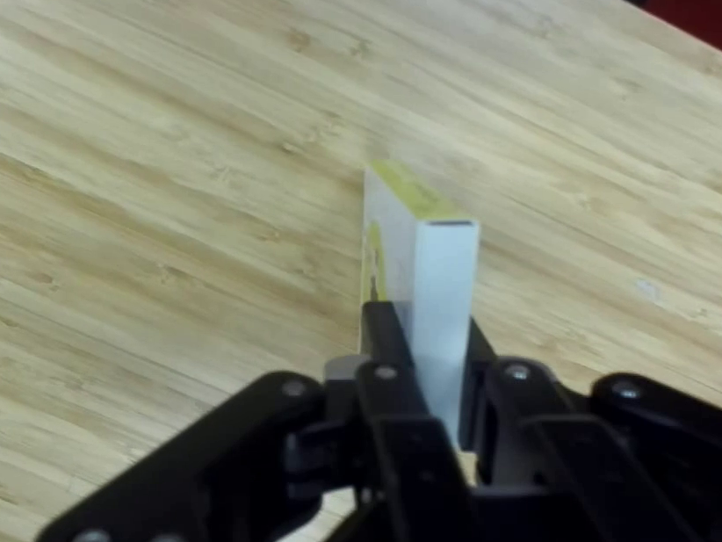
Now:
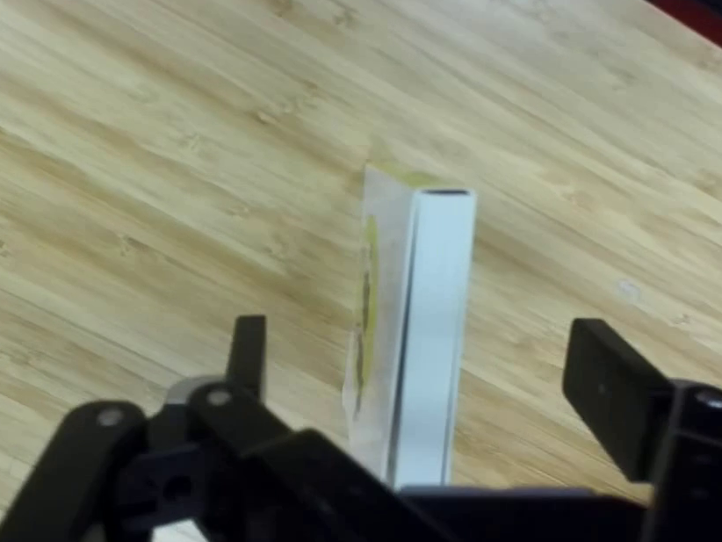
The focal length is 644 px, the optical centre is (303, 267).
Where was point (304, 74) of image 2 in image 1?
[324, 104]
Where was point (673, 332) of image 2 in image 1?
[692, 326]
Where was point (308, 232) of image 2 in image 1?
[337, 252]
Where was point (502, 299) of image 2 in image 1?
[525, 304]
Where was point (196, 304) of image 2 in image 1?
[235, 325]
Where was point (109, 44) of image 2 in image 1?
[141, 89]
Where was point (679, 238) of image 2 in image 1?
[693, 237]
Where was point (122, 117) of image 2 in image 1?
[157, 155]
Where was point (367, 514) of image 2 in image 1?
on the gripper
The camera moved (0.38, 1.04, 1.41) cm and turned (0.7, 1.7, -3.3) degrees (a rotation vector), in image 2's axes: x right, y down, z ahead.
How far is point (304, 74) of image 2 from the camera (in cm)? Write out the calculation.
Same point in image 1: (324, 104)
Lens distortion: small
With the camera's turn undone = (324, 104) rotated by (-0.7, -1.7, 3.3) degrees = (314, 113)
Shift in y = 113 − 74 = 39 px
Pixels from centre = 113 − 267 = -154 px
Depth = (focal length × move down − pixels from centre × move ahead) / shift = (644 × 1.04 − (-154) × 1.41) / 39 = (669.76 − (-217.14)) / 39 = 886.9 / 39 = 22.7 cm
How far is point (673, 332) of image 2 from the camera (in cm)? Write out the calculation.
Same point in image 1: (692, 326)
Lens distortion: small
With the camera's turn undone = (692, 326) rotated by (-0.7, -1.7, 3.3) degrees = (663, 354)
Shift in y = 354 − 332 = 22 px
Pixels from centre = 354 − 267 = 87 px
Depth = (focal length × move down − pixels from centre × move ahead) / shift = (644 × 1.04 − 87 × 1.41) / 22 = (669.76 − 122.67) / 22 = 547.09 / 22 = 24.9 cm
